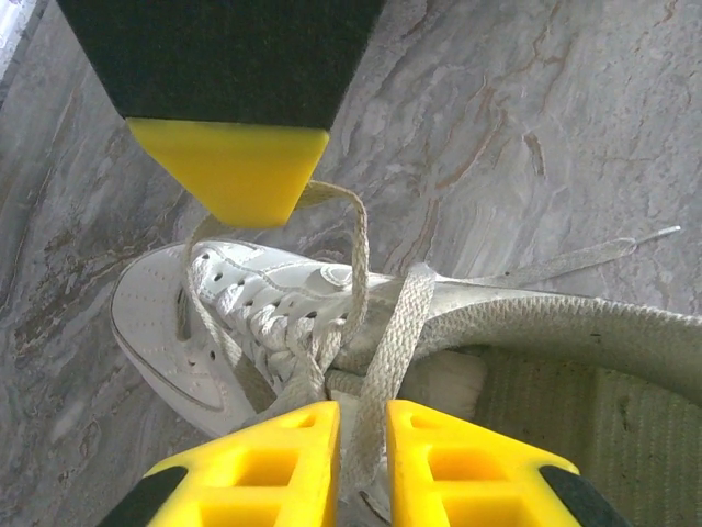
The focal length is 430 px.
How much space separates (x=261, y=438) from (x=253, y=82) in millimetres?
59

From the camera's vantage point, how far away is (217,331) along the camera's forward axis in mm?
153

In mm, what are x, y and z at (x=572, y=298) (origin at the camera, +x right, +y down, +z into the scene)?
(54, 9, 108)

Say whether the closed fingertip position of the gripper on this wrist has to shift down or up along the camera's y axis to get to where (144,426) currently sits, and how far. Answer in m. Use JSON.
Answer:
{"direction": "down", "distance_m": 0.061}

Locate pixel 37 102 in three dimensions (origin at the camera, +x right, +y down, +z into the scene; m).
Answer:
(-0.303, -0.153, 0.404)

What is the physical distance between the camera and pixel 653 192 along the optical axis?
18.4 centimetres

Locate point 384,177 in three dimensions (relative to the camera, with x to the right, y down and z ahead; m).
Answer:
(0.015, -0.048, 0.237)

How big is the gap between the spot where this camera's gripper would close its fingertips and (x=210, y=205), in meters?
0.058

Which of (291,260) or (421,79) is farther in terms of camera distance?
(421,79)

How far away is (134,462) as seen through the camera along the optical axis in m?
0.248

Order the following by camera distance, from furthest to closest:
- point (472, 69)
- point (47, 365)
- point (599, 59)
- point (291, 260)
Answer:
1. point (47, 365)
2. point (472, 69)
3. point (599, 59)
4. point (291, 260)

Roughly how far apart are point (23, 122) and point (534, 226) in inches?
18.26

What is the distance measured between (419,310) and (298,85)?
0.197 ft

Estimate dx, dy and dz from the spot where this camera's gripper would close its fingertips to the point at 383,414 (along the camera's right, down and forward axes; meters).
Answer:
(0.005, -0.002, 0.002)

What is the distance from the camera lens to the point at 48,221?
0.345m

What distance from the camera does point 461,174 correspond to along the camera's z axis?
0.221m

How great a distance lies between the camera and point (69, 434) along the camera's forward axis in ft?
0.897

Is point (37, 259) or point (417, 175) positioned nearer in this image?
point (417, 175)

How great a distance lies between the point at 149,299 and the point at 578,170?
20.7 cm

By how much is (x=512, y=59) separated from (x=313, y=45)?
0.199 meters

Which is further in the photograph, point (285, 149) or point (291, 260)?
point (291, 260)

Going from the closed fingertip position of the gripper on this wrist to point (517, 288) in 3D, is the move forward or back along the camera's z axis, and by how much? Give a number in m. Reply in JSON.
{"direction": "forward", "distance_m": 0.102}

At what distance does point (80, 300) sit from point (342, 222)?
0.206 meters

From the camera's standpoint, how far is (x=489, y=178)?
21.4 centimetres

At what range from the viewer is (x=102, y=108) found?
360mm

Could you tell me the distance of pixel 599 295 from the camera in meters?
0.182

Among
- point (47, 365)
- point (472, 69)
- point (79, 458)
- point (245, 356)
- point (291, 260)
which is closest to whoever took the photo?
point (245, 356)
